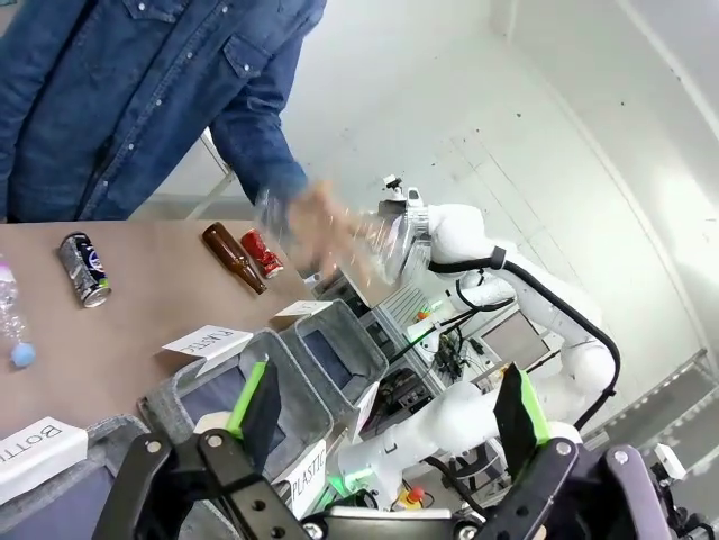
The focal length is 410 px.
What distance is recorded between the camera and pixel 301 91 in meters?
2.461

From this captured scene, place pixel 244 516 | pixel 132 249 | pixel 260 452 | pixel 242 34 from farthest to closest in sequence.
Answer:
pixel 132 249, pixel 242 34, pixel 260 452, pixel 244 516

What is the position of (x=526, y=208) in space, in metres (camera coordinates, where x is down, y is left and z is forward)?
(-0.543, -1.336, 3.069)

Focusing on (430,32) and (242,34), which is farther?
(430,32)

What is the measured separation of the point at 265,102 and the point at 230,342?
1.441 feet

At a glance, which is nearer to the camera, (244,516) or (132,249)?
(244,516)

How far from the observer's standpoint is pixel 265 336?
72.3 centimetres

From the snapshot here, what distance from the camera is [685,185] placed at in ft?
6.965

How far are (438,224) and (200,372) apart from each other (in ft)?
1.894

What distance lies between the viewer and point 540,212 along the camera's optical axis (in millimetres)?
3035

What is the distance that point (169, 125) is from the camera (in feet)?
2.007

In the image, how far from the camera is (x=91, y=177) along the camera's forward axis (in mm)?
584

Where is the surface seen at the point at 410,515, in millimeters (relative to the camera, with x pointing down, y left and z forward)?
(55, -12, 83)

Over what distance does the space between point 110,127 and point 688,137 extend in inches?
113.54

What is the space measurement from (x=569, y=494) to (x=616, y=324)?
140.18 inches

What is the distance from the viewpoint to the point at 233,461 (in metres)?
0.088

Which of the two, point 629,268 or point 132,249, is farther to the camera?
point 629,268

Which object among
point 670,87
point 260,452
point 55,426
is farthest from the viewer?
point 670,87

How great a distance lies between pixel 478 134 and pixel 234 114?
2.803m

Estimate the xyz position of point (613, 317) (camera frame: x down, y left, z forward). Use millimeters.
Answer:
(345, -2120, 2945)

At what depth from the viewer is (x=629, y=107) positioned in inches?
86.32

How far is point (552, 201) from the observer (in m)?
2.991

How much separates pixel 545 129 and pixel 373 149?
1.452m
